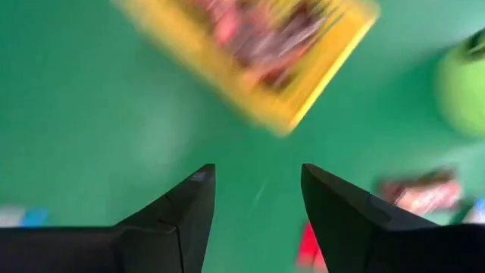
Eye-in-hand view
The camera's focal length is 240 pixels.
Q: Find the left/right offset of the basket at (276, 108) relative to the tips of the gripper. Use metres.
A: Right: 0.015 m
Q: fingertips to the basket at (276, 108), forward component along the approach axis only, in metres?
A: 0.075 m
